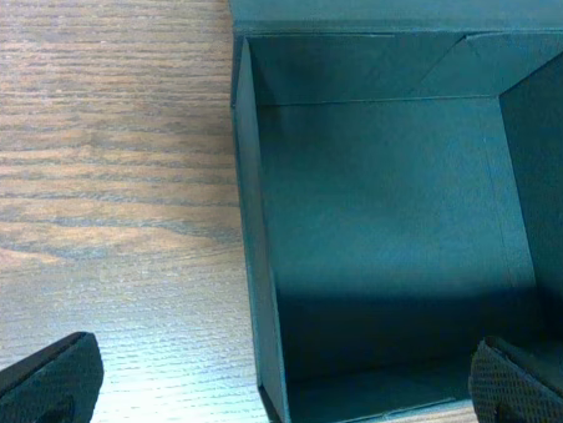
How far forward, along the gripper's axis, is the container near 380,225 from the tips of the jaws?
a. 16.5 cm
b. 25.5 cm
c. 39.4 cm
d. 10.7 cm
a.
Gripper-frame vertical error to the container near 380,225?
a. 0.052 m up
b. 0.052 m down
b.
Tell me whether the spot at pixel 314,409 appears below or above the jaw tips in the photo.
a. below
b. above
a.
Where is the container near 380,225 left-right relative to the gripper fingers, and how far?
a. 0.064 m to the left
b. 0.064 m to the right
b.
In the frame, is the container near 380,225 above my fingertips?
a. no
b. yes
b.
